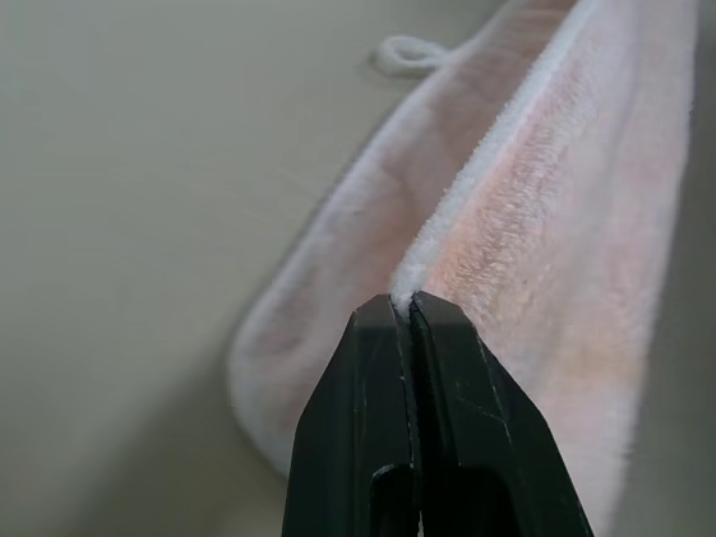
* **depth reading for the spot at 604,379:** 15.8 centimeters
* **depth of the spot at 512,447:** 6.1 centimeters
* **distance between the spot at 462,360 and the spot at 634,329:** 13.0 centimeters
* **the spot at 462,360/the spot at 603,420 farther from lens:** the spot at 603,420
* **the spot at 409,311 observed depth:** 8.7 centimeters
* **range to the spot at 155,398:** 14.3 centimeters
